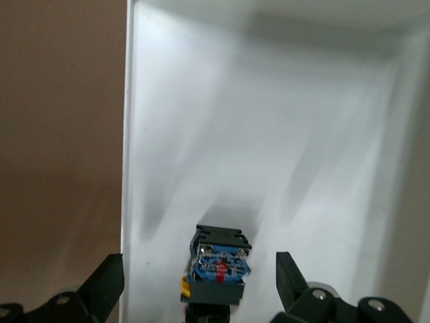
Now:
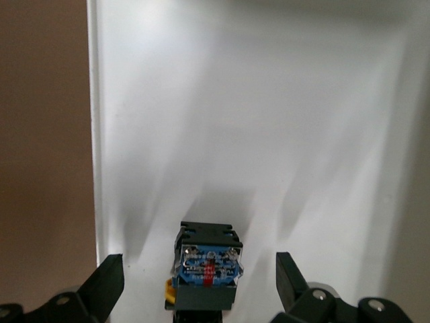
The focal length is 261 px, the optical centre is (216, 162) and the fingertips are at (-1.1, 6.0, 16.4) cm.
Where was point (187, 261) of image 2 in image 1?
[203, 259]
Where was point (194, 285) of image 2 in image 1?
[208, 281]
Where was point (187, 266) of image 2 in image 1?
[202, 263]
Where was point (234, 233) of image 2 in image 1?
[243, 236]
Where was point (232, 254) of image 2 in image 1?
[242, 255]
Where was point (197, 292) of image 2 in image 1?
[209, 287]
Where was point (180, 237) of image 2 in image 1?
[196, 238]
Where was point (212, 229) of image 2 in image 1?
[224, 233]
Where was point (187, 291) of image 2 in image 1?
[201, 286]
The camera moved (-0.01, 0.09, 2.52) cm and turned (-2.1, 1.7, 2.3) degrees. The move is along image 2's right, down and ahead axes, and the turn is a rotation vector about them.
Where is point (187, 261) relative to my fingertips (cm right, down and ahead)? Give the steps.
In image 1: (203, 259)
Lens distortion: too large to triangulate
Depth by eye ~ 14.9 cm
Right of the camera = (x - centre x) * depth / focal length = (187 - 216) * 14.9 / 261 = -1.7 cm
Down from the camera = (y - centre y) * depth / focal length = (261 - 162) * 14.9 / 261 = 5.7 cm
From the fingertips = (right, down, depth) - fingertips = (-1.7, 5.7, 14.9) - (-1.1, 6.0, 16.4) = (-0.6, -0.3, -1.5) cm
If I closed now, would that point be between the fingertips? yes
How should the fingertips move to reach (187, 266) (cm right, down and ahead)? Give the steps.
In image 1: (202, 263)
Lens distortion: small
Without the rotation = (202, 263) rotated by (2.1, -1.7, -2.3) degrees = (198, 253)
Shift in y = 253 - 266 = -13 px
Pixels from centre = 253 - 162 = 91 px
Depth = (focal length * move down - pixels from centre * move ahead) / shift = (261 * 0.09 - 91 * 2.52) / (-13) = (23.49 - 229.32) / (-13) = -205.83 / (-13) = 15.8 cm
Right of the camera = (x - centre x) * depth / focal length = (187 - 216) * 15.8 / 261 = -1.8 cm
Down from the camera = (y - centre y) * depth / focal length = (266 - 162) * 15.8 / 261 = 6.3 cm
From the fingertips = (right, down, depth) - fingertips = (-1.8, 6.3, 15.8) - (-1.1, 6.0, 16.4) = (-0.7, 0.3, -0.6) cm
If I closed now, would that point be between the fingertips? yes
